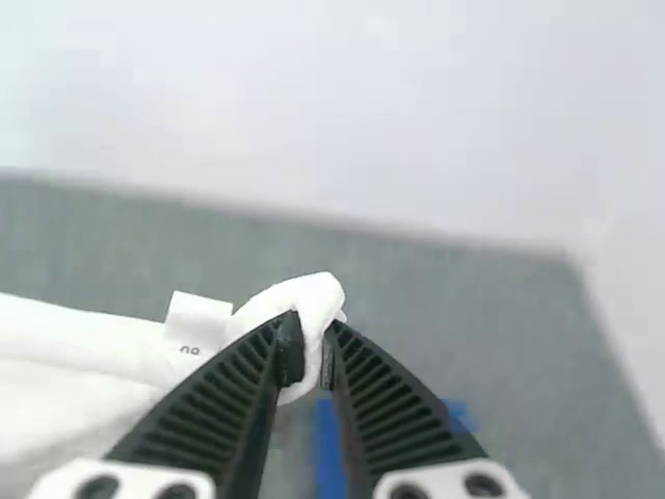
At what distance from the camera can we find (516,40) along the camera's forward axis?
1.541 ft

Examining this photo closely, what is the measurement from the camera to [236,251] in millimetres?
531

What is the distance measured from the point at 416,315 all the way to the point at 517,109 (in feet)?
0.84

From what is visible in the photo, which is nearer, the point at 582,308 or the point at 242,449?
the point at 242,449

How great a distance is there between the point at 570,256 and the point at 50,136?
0.68 m

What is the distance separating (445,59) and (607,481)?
0.45 m

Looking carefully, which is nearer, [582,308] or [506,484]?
[506,484]

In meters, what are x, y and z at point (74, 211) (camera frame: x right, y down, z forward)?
(-0.290, -0.041, 0.507)

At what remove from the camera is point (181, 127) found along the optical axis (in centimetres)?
51.1

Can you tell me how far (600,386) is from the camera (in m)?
0.54

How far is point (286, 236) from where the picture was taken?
567 mm

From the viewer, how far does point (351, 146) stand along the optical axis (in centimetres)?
54.3

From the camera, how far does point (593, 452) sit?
1.567ft

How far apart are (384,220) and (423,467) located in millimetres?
551

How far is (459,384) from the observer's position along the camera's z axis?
0.49m

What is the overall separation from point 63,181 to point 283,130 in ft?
0.83

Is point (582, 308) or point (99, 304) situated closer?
point (99, 304)

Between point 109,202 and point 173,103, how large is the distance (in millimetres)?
136

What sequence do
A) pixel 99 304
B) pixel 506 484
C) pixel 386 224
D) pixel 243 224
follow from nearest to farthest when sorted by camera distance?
pixel 506 484 → pixel 99 304 → pixel 243 224 → pixel 386 224

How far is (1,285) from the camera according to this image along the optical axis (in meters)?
0.43

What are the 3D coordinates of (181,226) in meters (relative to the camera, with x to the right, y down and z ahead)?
(-0.184, -0.027, 0.533)

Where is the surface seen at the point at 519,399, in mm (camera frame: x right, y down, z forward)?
(186, 158, 497)

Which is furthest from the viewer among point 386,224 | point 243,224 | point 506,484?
point 386,224
